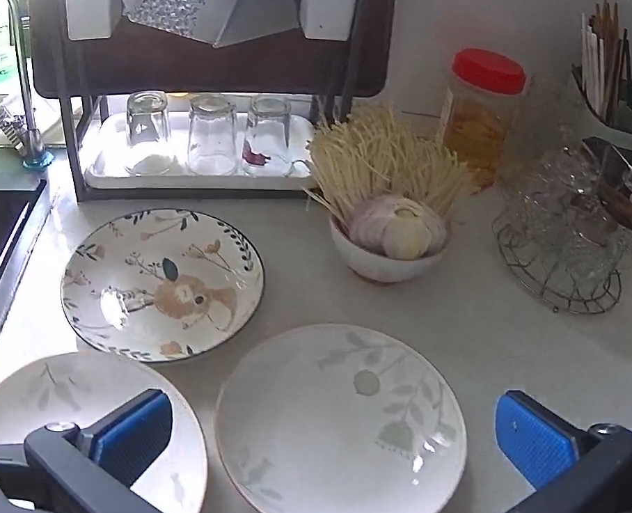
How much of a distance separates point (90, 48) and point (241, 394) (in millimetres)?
403

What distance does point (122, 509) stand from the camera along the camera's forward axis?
67 millimetres

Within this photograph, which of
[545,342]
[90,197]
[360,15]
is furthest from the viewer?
[90,197]

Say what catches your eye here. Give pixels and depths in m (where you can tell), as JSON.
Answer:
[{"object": "garlic bowl", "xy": [391, 248], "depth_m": 0.457}, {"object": "deer-pattern plate", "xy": [162, 283], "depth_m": 0.474}, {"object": "dish rack", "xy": [211, 46]}, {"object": "white leaf-pattern plate", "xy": [340, 429], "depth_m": 0.392}]

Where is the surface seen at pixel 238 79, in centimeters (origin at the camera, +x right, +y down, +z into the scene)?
(-8.8, -20.1, 56.5)

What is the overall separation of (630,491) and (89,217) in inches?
21.90

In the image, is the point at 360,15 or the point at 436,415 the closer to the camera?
the point at 436,415

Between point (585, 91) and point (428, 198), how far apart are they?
0.312m

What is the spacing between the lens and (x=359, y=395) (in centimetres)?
41.6

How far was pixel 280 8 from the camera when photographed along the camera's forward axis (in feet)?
1.503

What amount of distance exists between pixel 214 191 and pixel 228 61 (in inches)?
5.79

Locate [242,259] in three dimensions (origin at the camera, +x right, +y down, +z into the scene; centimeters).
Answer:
(-6.9, 0.3, 49.3)

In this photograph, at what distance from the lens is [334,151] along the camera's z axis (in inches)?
19.07

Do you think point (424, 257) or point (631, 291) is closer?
point (424, 257)

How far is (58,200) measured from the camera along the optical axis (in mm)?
547

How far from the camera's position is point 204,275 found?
1.600 feet

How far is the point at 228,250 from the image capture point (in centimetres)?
50.3

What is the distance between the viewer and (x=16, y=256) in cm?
48.0
